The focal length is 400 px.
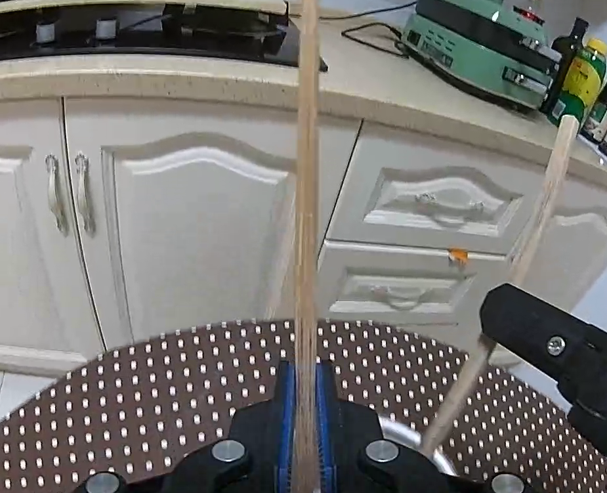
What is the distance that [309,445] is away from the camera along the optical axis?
0.099 m

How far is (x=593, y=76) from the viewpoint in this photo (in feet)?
2.087

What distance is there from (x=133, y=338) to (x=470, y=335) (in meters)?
0.788

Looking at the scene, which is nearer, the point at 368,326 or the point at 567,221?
the point at 368,326

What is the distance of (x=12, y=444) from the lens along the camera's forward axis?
17.5 centimetres

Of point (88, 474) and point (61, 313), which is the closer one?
point (88, 474)

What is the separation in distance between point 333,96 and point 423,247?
1.106ft

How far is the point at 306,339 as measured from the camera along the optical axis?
109 millimetres

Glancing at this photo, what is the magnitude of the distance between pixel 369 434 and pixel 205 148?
18.92 inches

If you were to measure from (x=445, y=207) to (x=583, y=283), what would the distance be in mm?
583

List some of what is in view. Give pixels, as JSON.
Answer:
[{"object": "chopstick", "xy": [305, 233]}]

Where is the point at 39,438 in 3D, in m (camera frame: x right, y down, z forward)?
(-0.159, 0.112, 0.184)

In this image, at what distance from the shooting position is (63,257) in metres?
0.586

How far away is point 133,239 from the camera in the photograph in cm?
59.0

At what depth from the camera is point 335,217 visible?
625 mm

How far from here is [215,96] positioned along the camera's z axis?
1.499 ft

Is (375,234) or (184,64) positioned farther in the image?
(375,234)

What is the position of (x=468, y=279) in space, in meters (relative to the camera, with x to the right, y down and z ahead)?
(0.338, 0.064, 0.783)
